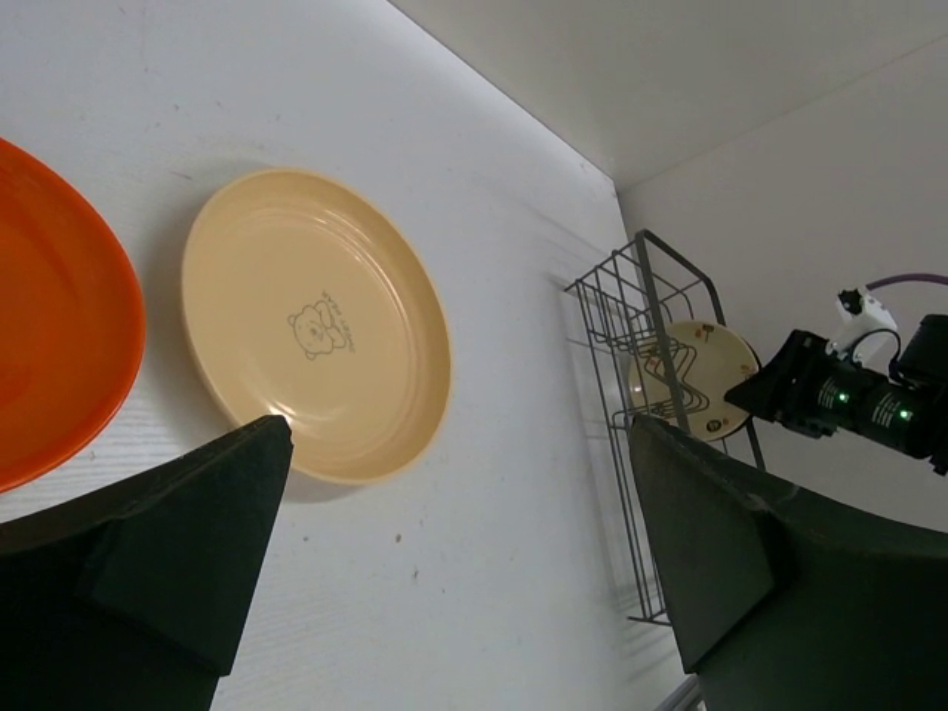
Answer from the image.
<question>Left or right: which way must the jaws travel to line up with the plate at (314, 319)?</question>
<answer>left</answer>
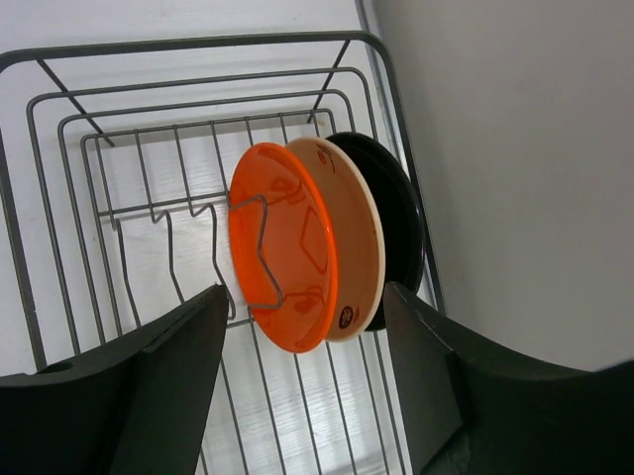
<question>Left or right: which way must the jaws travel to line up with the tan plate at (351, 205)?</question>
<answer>right</answer>
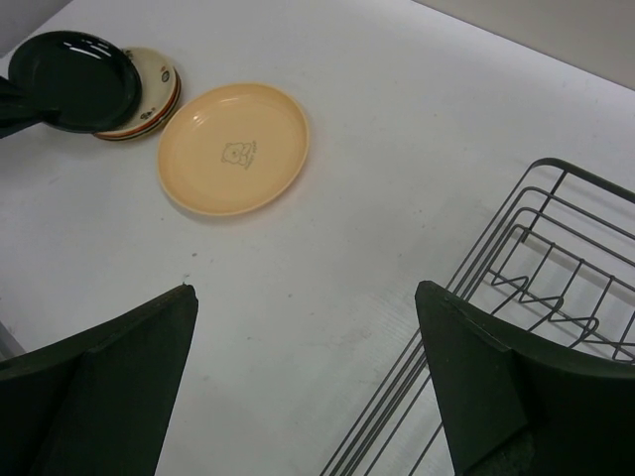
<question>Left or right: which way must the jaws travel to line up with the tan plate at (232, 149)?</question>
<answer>left</answer>
